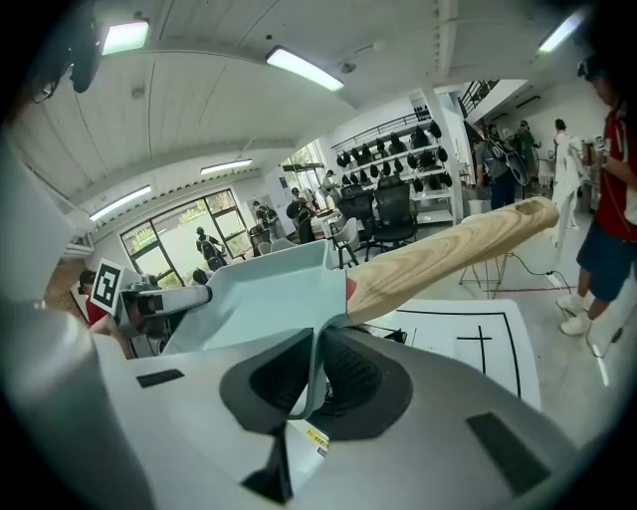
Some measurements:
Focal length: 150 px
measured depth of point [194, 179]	3.00m
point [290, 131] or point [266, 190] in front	Point [290, 131]
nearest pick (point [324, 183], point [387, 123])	Point [324, 183]
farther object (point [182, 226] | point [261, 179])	Point [261, 179]
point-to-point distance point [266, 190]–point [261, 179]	0.42m
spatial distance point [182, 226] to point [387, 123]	9.68m
